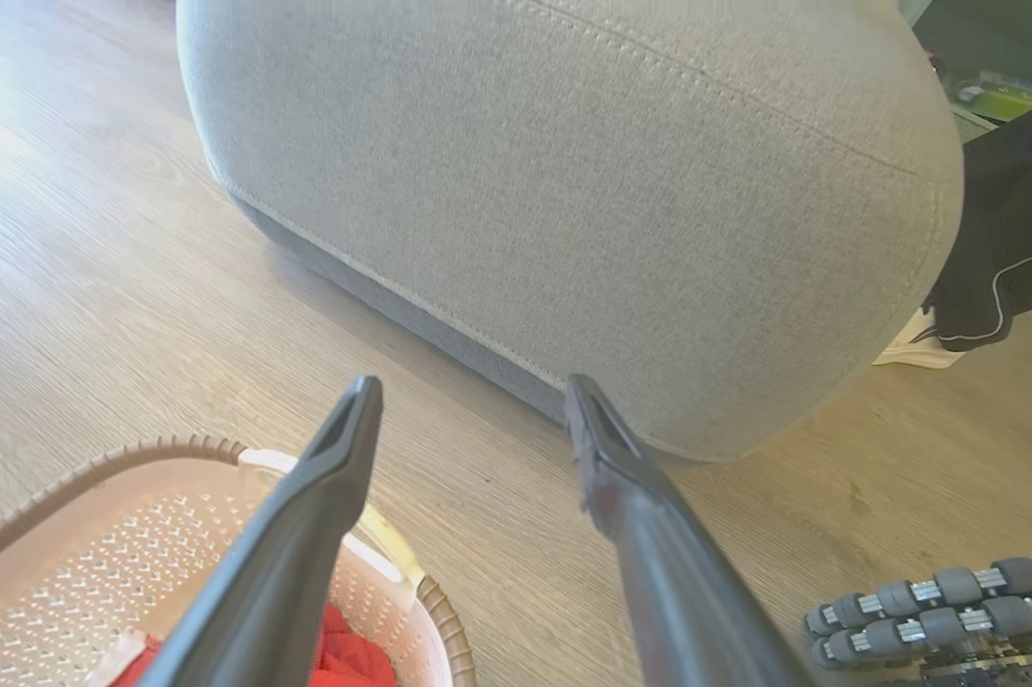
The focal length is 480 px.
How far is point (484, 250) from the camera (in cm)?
32.5
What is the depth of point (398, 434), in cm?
45.0
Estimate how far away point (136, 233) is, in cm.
53.9
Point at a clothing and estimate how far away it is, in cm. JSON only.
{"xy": [1007, 199], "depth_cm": 52.1}
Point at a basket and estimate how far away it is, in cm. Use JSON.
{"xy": [89, 567], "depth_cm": 25.0}
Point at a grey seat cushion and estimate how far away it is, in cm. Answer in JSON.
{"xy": [642, 184], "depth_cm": 24.9}
